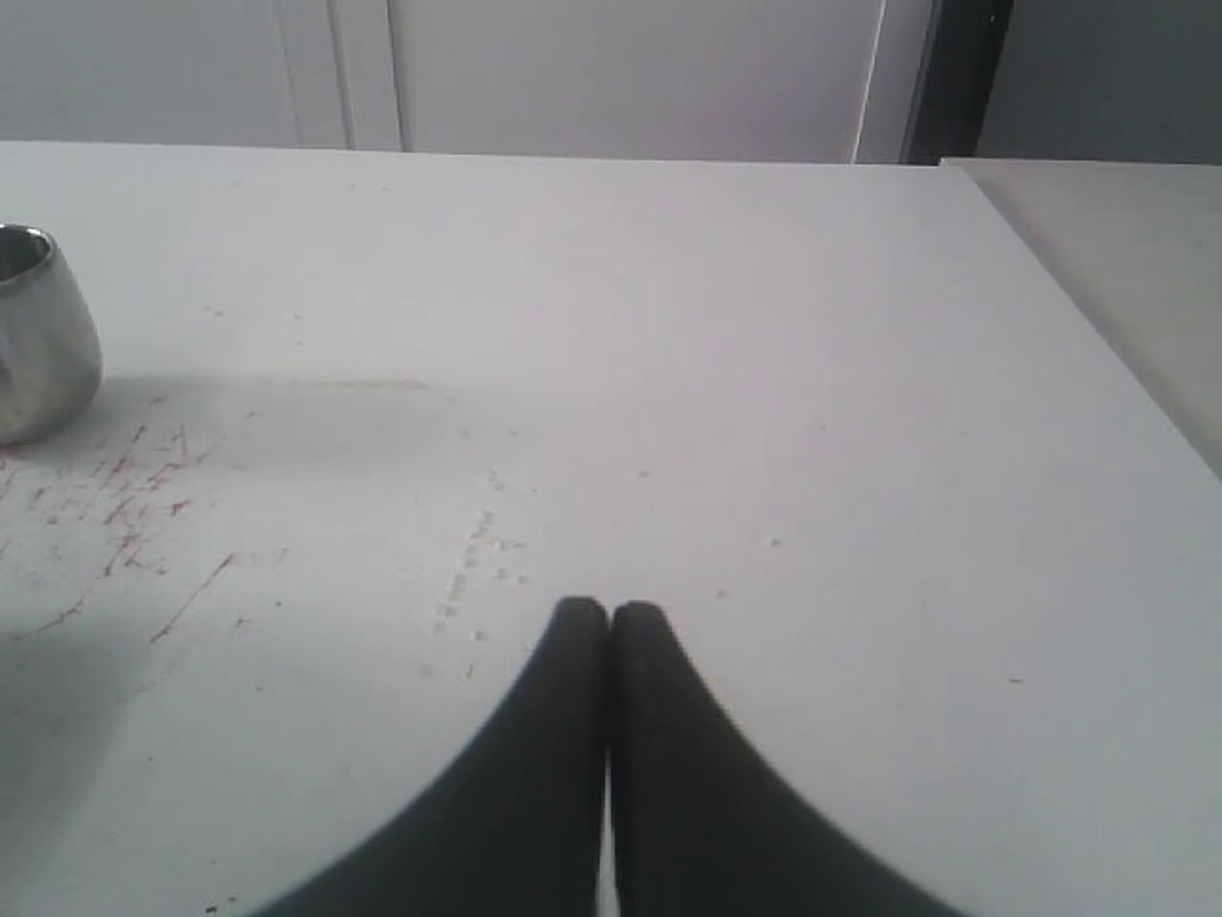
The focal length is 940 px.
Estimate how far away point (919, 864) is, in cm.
26.2
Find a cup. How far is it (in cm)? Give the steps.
Pixel: (41, 335)
Edge pixels: (51, 237), (51, 432)
Span in pixels = 432 - 237 = 195 px
True span ≈ 8.2 cm
Depth = focal length × true span / span in pixels = 940 × 8.2 / 195 = 39.5 cm
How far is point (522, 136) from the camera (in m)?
1.141
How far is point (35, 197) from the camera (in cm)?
64.0
